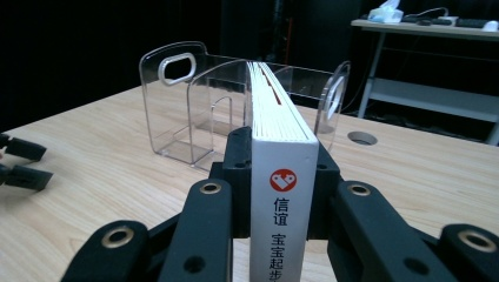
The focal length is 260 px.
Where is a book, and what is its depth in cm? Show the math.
Pixel: (281, 153)
Edge pixels: (253, 172), (316, 171)
Apparent size = sqrt((316 - 253)**2 + (172 - 171)**2) = 63 px
Physical size ~ 1.8 cm
Depth = focal length * physical size / apparent size = 260 * 1.8 / 63 = 7.4 cm
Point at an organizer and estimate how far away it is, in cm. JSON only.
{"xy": [194, 106], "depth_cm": 32.3}
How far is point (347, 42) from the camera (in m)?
1.61
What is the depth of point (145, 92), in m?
0.34
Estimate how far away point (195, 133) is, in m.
0.34
